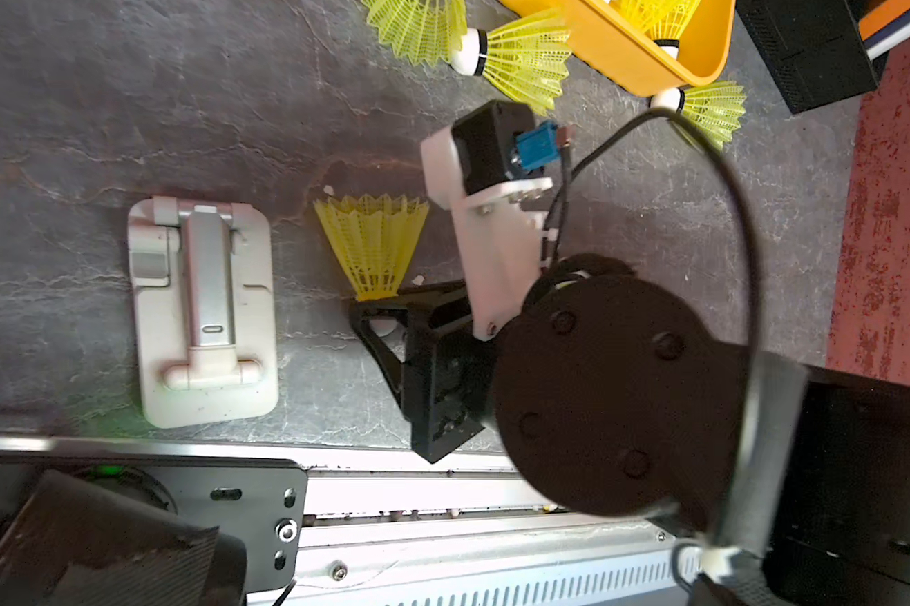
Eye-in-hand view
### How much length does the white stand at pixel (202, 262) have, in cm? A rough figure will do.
Approximately 11 cm

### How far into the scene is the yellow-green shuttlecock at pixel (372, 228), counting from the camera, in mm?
Approximately 272 mm

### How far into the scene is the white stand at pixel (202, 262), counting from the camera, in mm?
Approximately 233 mm

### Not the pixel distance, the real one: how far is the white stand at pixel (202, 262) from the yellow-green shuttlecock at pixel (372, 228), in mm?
Approximately 90 mm

